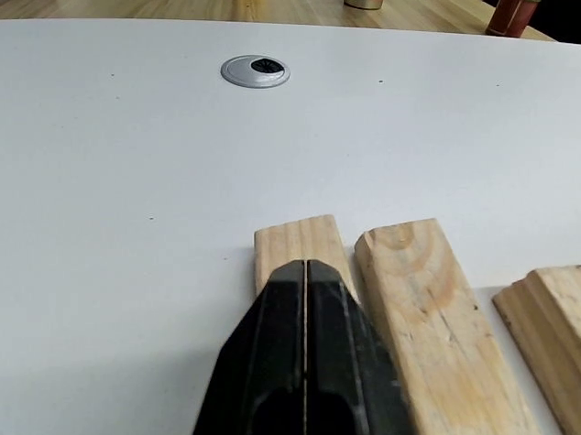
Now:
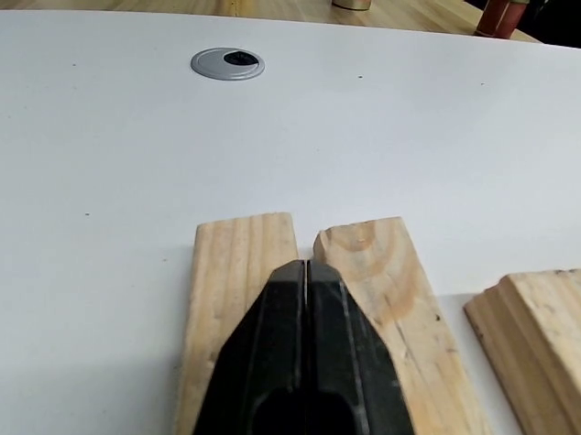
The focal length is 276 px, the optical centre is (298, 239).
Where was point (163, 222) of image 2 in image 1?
[219, 225]
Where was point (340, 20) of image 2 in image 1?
[355, 21]
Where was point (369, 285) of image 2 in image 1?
[416, 280]
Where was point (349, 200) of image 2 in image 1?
[382, 202]
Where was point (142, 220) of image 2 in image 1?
[200, 224]
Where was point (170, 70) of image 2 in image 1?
[203, 80]
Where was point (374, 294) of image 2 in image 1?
[418, 287]
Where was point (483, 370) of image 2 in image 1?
[512, 353]
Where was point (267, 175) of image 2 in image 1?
[304, 180]
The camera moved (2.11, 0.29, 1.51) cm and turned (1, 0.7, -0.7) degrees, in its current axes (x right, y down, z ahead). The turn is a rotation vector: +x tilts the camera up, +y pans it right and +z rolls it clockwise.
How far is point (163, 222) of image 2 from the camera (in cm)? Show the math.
Same point in image 1: (219, 225)
Lens distortion: small
With the camera's turn undone = (219, 225) rotated by (-1, -0.7, 0.7) degrees = (216, 229)
Shift in x = 216 - 163 = 53 px
Pixels from centre = 216 - 298 = -82 px
Depth = (focal length * move right - pixels from centre * move ahead) / shift = (276 * 2.11 - (-82) * 1.51) / 53 = (582.36 - (-123.82)) / 53 = 706.18 / 53 = 13.3 cm
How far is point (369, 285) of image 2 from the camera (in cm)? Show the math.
Same point in image 1: (416, 280)
Lens distortion: small
With the camera's turn undone = (416, 280) rotated by (-1, -0.7, 0.7) degrees = (412, 286)
Shift in x = 412 - 369 = 43 px
Pixels from centre = 412 - 298 = 114 px
Depth = (focal length * move right - pixels from centre * move ahead) / shift = (276 * 2.11 - 114 * 1.51) / 43 = (582.36 - 172.14) / 43 = 410.22 / 43 = 9.5 cm
